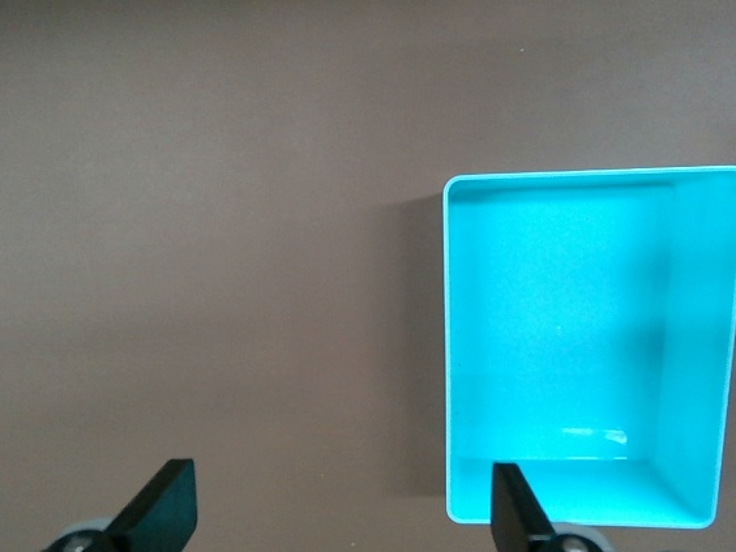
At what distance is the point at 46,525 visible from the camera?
2.072ft

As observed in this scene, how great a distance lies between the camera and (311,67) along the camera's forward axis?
51.2 cm

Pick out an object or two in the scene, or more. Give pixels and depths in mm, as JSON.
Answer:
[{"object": "bin", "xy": [593, 347], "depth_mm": 518}]

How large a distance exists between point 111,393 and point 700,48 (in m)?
0.717

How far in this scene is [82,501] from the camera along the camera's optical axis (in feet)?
2.036

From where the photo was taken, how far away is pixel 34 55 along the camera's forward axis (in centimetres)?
54.4

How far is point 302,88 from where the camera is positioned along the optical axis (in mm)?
516

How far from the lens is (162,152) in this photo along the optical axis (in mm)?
543

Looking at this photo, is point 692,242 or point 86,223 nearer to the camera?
point 692,242

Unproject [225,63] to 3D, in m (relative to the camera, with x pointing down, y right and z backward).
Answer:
(-0.216, -0.145, -0.522)

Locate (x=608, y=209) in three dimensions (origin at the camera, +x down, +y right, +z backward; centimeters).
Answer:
(-6.6, 24.0, -49.7)

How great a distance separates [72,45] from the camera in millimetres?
537

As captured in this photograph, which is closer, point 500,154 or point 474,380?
point 500,154

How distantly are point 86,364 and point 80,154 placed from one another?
0.239 metres

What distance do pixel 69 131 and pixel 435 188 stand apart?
0.396 m

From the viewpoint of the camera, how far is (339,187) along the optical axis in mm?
527

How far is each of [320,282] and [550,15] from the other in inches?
13.61

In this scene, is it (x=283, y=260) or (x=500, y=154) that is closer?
(x=500, y=154)
